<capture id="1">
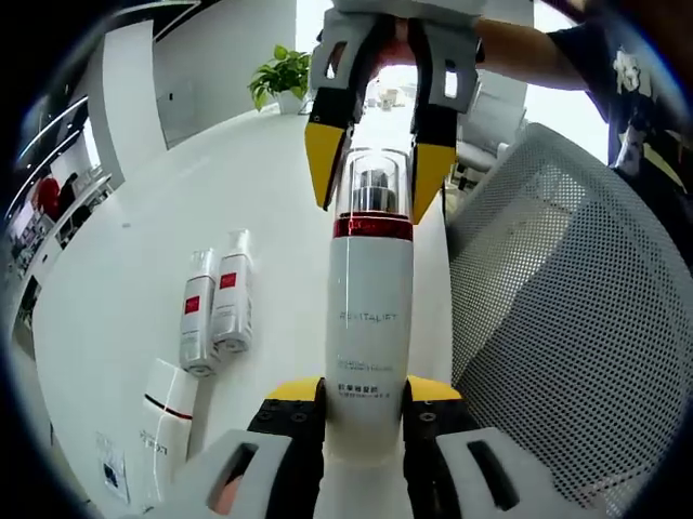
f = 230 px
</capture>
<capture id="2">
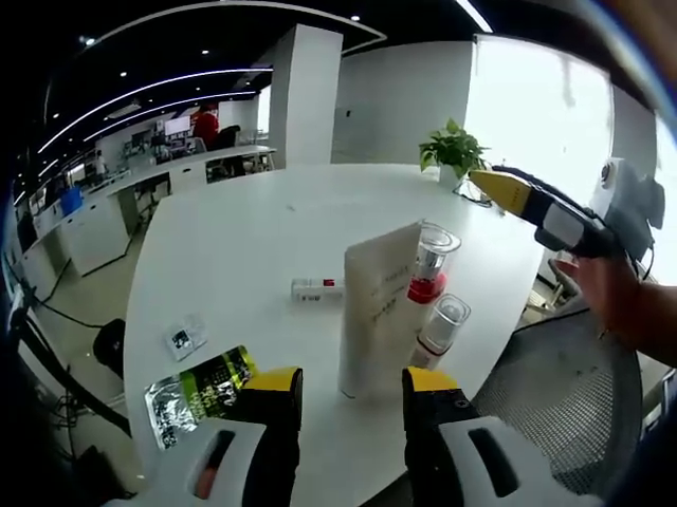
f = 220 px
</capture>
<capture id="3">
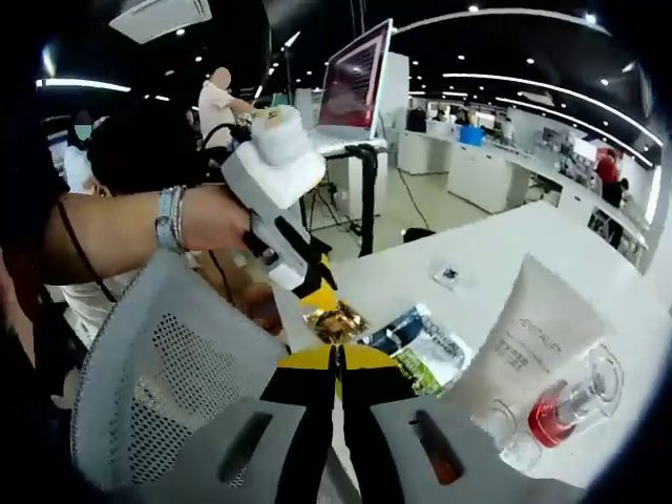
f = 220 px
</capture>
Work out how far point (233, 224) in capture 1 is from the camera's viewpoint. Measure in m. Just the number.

0.262

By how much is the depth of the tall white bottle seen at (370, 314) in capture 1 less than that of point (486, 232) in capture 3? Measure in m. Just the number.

0.359

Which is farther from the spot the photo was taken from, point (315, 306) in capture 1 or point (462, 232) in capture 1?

point (462, 232) in capture 1

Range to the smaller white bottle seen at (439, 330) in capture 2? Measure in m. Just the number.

0.159

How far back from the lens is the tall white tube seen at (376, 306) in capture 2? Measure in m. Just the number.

0.119

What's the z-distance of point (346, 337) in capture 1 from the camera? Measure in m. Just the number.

0.092

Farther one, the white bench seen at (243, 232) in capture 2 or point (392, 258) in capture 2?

white bench seen at (243, 232) in capture 2

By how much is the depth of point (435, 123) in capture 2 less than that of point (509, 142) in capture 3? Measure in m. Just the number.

1.437

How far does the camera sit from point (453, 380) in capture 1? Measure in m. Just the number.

0.156

